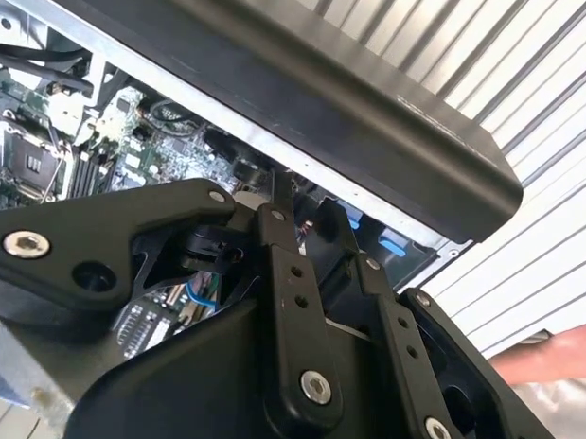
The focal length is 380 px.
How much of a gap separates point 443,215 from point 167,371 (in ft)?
0.50

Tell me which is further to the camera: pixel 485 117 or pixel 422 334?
pixel 485 117

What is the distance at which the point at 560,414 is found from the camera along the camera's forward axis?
0.66 meters

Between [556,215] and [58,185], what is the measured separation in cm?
50.8

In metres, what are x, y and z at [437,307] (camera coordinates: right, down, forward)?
(0.045, 0.028, 0.116)

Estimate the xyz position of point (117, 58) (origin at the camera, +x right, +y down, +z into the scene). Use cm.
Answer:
(-7.6, -7.0, 16.0)

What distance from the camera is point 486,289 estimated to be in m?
0.42

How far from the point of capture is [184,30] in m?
0.15

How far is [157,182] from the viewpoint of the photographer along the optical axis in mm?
385

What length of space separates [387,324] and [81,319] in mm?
66

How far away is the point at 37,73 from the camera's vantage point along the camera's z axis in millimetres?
207

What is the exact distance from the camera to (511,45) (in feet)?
0.88

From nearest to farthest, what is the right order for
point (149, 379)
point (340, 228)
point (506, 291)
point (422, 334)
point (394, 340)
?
point (149, 379) → point (394, 340) → point (422, 334) → point (340, 228) → point (506, 291)

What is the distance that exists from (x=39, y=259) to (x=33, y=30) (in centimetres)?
23.5

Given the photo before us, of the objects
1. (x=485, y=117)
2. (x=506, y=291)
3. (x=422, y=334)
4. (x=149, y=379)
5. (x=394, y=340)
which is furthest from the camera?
(x=506, y=291)

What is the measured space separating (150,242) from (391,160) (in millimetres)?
116

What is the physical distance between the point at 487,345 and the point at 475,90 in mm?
337

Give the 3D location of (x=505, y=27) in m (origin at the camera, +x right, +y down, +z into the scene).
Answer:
(0.151, -0.137, 0.263)

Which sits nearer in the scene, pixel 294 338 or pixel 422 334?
pixel 294 338

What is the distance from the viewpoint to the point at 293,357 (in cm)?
6.9

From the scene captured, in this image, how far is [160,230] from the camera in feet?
0.29

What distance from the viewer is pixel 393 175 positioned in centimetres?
17.2
